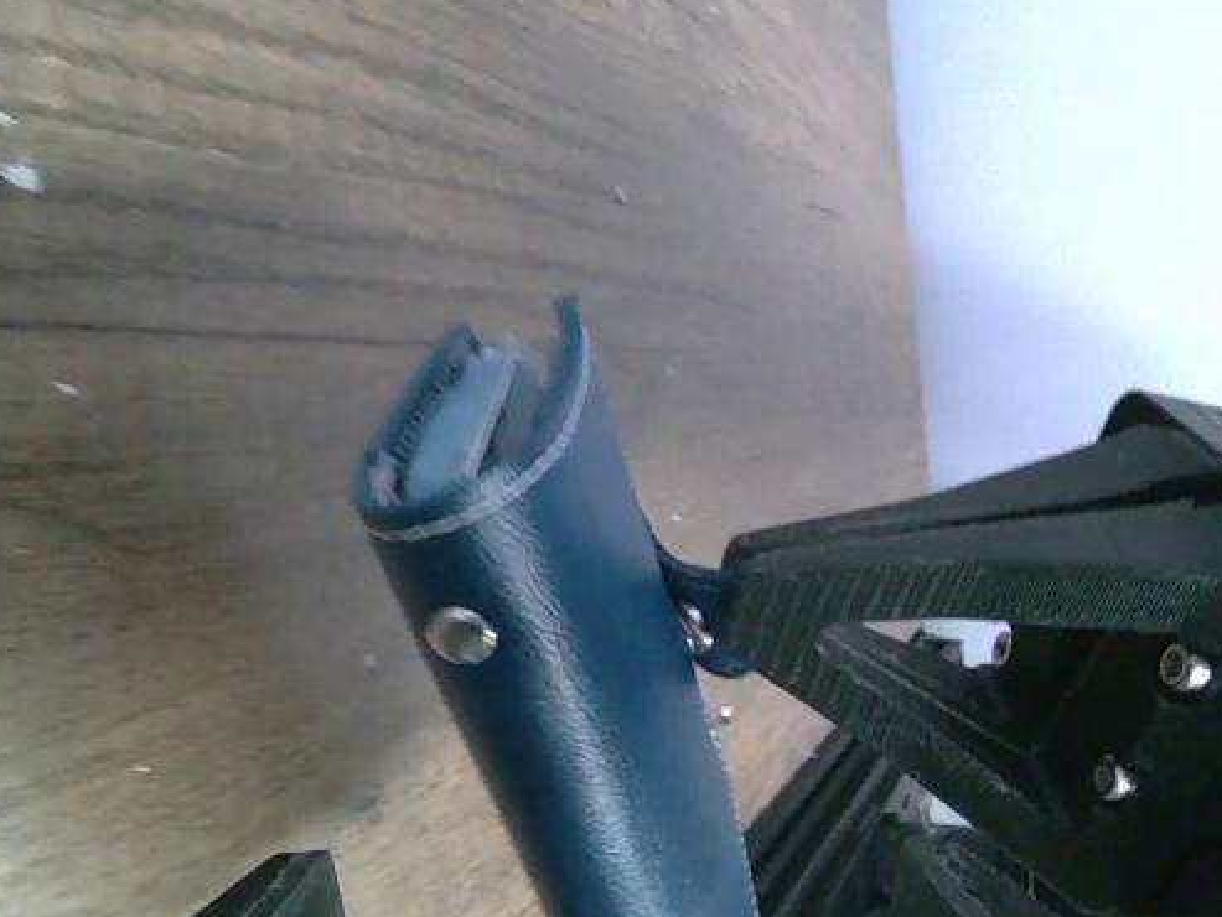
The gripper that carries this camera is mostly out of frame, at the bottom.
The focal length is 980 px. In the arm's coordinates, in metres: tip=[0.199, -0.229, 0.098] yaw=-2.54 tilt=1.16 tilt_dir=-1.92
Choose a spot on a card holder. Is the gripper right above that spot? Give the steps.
Card holder: pixel (494, 499)
Spot straight below the gripper: (62, 837)
Offset right in the image ≈ -0.008 m, ignoring height (the point only appears right of the landing spot because of the viewpoint)
Offset up in the image ≈ 0.041 m
Image right, in the arm's axes = (cos(yaw), sin(yaw)) = (cos(-2.54), sin(-2.54)) = (-0.824, -0.566)
Image up, in the arm's axes = (-sin(yaw), cos(yaw)) = (0.566, -0.824)
Move = offset right * image right + offset up * image up = -0.008 * (-0.824, -0.566) + 0.041 * (0.566, -0.824) = (0.030, -0.029) m
Goal = tip + move = (0.199, -0.229) + (0.030, -0.029) = (0.229, -0.258) m
Distance to move = sqrt(0.030^2 + (-0.029)^2) = 0.042 m
Lined up (within 0.02 m)? 0.042 >= 0.02, so no
